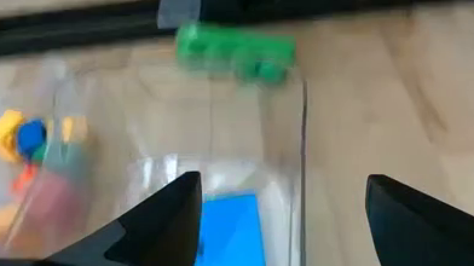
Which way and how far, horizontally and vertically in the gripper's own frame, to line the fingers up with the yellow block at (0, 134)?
The gripper should go 0.224 metres left and 0.071 metres down.
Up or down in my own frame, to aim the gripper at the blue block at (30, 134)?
To aim directly at the blue block at (30, 134), the end effector must shift, in its own frame, down.
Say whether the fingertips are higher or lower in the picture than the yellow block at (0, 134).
The fingertips are lower in the picture.
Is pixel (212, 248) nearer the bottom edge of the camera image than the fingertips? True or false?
True.
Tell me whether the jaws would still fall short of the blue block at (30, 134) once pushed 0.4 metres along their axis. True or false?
false
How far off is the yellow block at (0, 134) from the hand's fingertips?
I estimate 0.325 metres.
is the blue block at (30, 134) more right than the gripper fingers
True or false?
false
